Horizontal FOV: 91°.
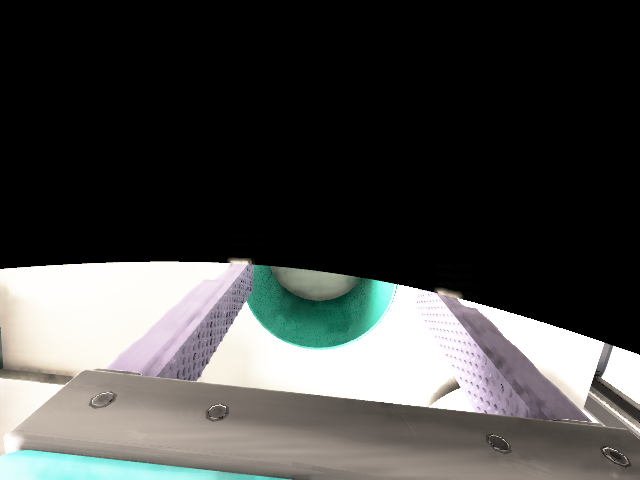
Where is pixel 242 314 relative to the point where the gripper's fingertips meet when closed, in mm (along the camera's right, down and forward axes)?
(-86, 45, 103)

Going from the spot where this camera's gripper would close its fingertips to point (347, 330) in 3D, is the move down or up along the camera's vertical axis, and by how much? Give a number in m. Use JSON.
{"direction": "down", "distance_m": 0.042}

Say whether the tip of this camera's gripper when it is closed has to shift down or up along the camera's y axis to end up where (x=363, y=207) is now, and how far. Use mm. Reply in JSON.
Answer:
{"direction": "up", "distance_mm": 37}

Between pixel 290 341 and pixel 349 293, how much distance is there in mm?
89

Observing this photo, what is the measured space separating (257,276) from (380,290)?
0.099 meters

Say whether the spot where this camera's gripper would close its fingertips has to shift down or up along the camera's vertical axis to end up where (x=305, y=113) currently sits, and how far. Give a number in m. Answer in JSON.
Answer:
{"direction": "up", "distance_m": 0.117}

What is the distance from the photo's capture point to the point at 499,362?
114 mm

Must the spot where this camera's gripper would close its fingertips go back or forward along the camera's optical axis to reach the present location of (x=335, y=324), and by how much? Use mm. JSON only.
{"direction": "forward", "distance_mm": 52}

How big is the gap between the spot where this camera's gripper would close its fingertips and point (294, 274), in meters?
0.101

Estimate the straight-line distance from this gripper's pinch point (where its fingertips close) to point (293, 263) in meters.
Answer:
0.187

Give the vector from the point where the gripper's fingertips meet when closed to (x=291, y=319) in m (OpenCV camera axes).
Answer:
(-0.034, 0.037, 0.053)

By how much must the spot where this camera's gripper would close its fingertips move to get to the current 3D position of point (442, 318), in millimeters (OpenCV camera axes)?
(52, 12, -46)

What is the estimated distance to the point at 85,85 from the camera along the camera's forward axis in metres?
0.223

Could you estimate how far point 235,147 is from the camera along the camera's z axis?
0.665 metres

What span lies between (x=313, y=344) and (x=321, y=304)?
68 millimetres

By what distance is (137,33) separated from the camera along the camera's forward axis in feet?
0.382

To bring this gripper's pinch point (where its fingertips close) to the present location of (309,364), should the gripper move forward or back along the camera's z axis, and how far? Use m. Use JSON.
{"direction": "forward", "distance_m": 0.113}

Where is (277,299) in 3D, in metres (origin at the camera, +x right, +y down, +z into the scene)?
(-0.037, 0.052, 0.273)

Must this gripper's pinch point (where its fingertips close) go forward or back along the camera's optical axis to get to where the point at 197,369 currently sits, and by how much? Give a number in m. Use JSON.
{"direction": "back", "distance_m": 0.084}

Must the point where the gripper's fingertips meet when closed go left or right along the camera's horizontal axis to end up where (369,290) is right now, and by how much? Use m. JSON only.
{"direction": "right", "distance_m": 0.032}
